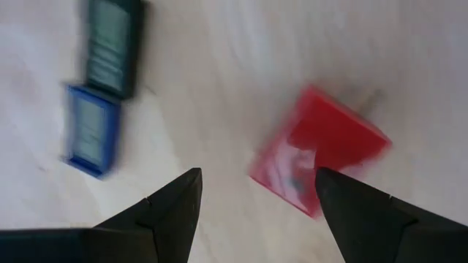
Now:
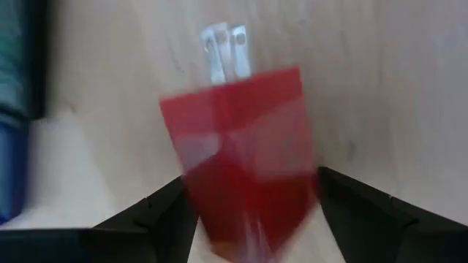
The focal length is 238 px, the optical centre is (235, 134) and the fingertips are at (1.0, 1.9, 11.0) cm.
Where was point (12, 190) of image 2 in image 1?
[108, 150]
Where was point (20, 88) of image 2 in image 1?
[121, 75]
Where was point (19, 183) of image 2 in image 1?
[112, 145]
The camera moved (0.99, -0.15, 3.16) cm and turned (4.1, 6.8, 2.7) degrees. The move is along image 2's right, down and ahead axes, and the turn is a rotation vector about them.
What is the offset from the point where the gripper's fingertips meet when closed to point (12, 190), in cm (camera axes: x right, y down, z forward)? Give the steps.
In image 1: (108, 150)
Lens distortion: small
With the camera's turn undone = (108, 150) rotated by (-4.1, -6.8, -2.7) degrees = (69, 176)
Parallax in x = 69 - 12 = 57 px
Pixels from centre = 69 - 235 = -166 px
Depth = (focal length * move right - pixels from centre * move ahead) / parallax = (238 * 0.99 - (-166) * 3.16) / 57 = (235.62 - (-524.56)) / 57 = 760.18 / 57 = 13.3 cm
Right of the camera: about -12.6 cm
Down from the camera: about 3.2 cm
Offset = (right, down, depth) - fingertips = (-12.6, 3.2, 13.3) - (1.0, 1.9, 11.0) = (-13.6, 1.3, 2.3) cm
If I closed now, would that point be between the fingertips? no
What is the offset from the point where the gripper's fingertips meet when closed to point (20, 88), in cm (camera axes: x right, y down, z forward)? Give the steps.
In image 1: (121, 75)
Lens distortion: small
With the camera's turn undone = (121, 75) rotated by (-4.1, -6.8, -2.7) degrees = (84, 96)
Parallax in x = 84 - 20 = 64 px
Pixels from centre = 84 - 235 = -151 px
Depth = (focal length * move right - pixels from centre * move ahead) / parallax = (238 * 0.99 - (-151) * 3.16) / 64 = (235.62 - (-477.16)) / 64 = 712.78 / 64 = 11.1 cm
Right of the camera: about -10.2 cm
Down from the camera: about -2.2 cm
Offset = (right, down, depth) - fingertips = (-10.2, -2.2, 11.1) - (1.0, 1.9, 11.0) = (-11.2, -4.1, 0.1) cm
If I closed now, would that point be between the fingertips? no
